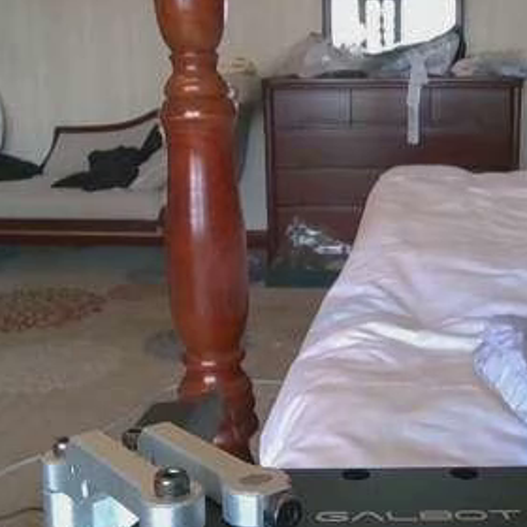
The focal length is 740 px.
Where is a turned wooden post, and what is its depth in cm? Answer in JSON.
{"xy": [207, 243], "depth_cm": 86.0}
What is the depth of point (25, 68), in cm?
393.9
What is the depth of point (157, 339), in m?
2.562
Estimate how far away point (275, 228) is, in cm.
350.0
